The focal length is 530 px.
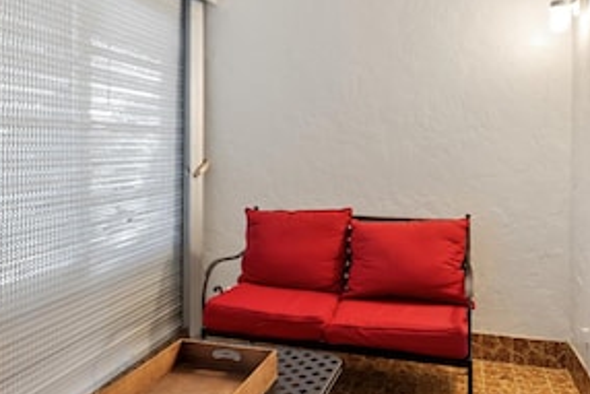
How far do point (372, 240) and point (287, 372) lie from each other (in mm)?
1233

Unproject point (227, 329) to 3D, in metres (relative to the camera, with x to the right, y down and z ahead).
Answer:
(-0.34, 0.64, 2.66)

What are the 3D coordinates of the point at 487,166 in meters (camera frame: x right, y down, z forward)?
(1.14, -0.20, 3.23)

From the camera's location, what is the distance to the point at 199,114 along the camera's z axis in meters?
3.56

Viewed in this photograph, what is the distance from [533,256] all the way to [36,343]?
2684 millimetres

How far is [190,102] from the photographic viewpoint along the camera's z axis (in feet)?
11.4

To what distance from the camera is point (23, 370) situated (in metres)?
2.27

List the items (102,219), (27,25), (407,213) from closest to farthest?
(27,25), (102,219), (407,213)

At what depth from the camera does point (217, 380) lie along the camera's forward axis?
69.3 inches

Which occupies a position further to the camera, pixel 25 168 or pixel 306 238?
pixel 306 238

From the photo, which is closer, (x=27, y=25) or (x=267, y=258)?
(x=27, y=25)

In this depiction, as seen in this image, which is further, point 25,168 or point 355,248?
point 355,248

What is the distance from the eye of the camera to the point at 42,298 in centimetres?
235

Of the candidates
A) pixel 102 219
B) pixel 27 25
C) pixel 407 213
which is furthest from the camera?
pixel 407 213

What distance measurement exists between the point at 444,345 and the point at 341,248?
83 cm

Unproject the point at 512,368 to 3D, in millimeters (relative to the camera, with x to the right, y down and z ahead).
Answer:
(1224, 957, 3189)

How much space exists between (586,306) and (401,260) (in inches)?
36.1

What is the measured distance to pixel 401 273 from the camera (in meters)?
2.83

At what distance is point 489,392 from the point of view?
113 inches

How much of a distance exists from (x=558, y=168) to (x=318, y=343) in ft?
5.67

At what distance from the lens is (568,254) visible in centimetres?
317

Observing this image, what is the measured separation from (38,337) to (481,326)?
2.44 meters

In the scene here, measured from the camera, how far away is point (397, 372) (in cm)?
307
